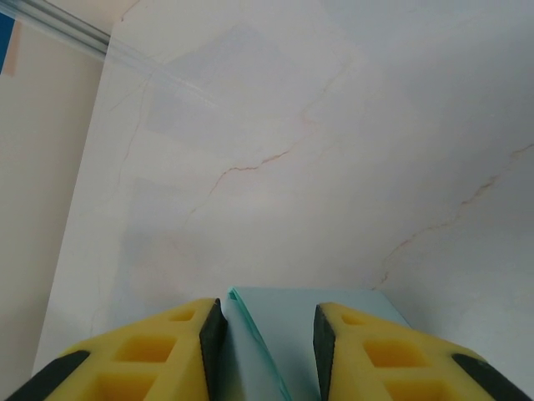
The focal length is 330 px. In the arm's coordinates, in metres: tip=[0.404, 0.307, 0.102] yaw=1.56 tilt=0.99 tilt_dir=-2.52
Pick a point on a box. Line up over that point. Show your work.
Box: pixel (292, 334)
Spot straight below the gripper: (297, 315)
Gap right in the picture ~ -0.001 m
Gap up in the picture ~ -0.005 m
Picture right, in the arm's axes = (cos(yaw), sin(yaw)) = (cos(1.56), sin(1.56)) = (0.011, 1.000)
Picture up, in the arm's axes = (-sin(yaw), cos(yaw)) = (-1.000, 0.011)
Move = gap right * picture right + gap up * picture up = -0.001 * (0.011, 1.000) + (-0.005) * (-1.000, 0.011) = (0.005, -0.001) m
New position = tip + move = (0.404, 0.307) + (0.005, -0.001) = (0.409, 0.306) m
Distance to move = sqrt(0.005**2 + (-0.001)**2) = 0.005 m
Lined up already (within 0.02 m)? 0.005 < 0.02, so yes
